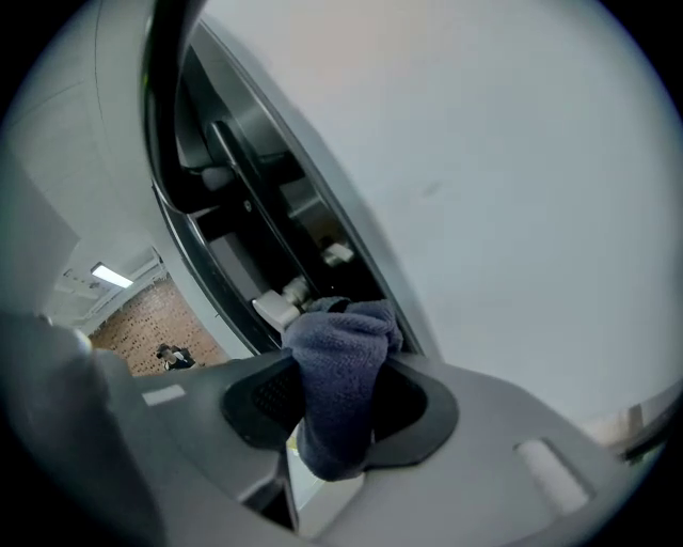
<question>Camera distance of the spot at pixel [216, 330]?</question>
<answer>Somewhere near 1.864 meters.</answer>
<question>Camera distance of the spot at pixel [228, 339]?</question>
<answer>Somewhere near 1.922 meters.</answer>
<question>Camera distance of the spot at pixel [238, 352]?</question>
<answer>Somewhere near 1.941 meters.</answer>
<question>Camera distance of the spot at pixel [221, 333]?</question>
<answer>Somewhere near 1.887 meters.</answer>
